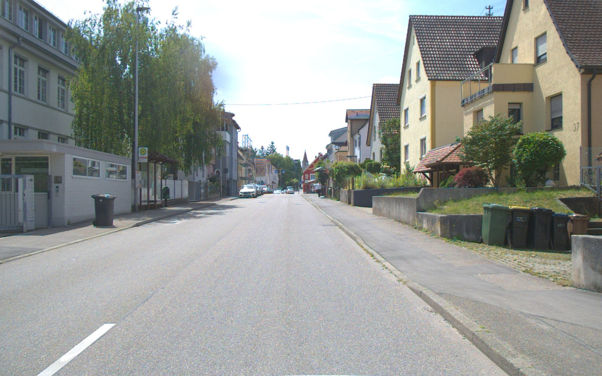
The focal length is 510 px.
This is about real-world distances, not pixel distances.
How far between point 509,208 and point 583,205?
364cm

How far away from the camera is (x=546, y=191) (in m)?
15.7

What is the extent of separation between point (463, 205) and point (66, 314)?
467 inches

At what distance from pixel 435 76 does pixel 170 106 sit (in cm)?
1789

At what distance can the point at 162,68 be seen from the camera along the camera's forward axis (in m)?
27.4

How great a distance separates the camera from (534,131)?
2254 centimetres

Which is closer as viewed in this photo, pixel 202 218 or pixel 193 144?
pixel 202 218

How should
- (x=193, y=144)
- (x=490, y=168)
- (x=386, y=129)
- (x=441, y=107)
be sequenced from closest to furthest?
(x=490, y=168), (x=441, y=107), (x=193, y=144), (x=386, y=129)

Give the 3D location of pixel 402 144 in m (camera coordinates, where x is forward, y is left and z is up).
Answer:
(42.71, -8.53, 3.48)

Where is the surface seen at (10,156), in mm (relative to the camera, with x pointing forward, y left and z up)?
(18005, 10157, 1041)

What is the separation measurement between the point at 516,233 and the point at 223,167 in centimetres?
5324

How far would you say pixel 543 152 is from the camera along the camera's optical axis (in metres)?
18.7

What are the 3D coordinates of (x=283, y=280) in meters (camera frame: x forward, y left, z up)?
(8.01, 0.27, -1.37)

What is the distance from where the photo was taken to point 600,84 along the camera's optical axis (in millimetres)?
18928

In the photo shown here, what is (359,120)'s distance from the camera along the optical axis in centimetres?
7210

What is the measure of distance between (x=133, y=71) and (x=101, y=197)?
10.4m

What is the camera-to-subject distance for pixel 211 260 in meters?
9.93

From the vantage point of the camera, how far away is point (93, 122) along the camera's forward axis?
27.8m

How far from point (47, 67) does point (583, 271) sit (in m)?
29.5

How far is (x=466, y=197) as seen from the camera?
15.8m

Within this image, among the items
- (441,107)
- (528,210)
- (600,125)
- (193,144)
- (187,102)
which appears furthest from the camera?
(193,144)

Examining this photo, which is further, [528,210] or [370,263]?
[528,210]

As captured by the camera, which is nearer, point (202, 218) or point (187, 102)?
point (202, 218)
